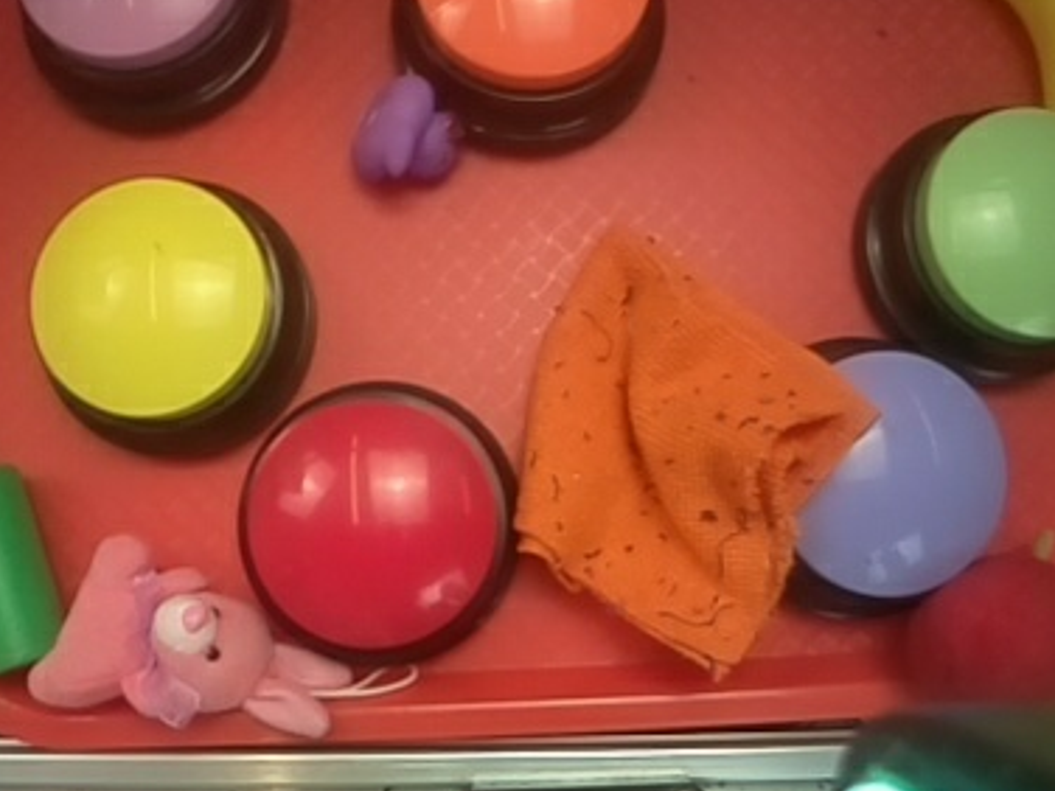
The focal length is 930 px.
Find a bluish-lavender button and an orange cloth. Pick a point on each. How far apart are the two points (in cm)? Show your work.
Bluish-lavender button: at (916, 467), depth ≈ 25.8 cm
Orange cloth: at (677, 450), depth ≈ 26.1 cm
Gap across the image ≈ 6.8 cm
Depth gap = 26.1 − 25.8 = 0.3 cm
Distance = √(gap across the image² + depth gap²) = √(6.8² + 0.3²) = 6.8 cm
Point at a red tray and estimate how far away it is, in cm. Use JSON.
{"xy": [767, 124], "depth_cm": 29.9}
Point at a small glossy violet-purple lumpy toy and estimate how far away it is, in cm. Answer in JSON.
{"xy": [399, 130], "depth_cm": 27.5}
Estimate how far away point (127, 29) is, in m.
0.269
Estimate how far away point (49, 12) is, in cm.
26.9
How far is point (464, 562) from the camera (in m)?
0.270
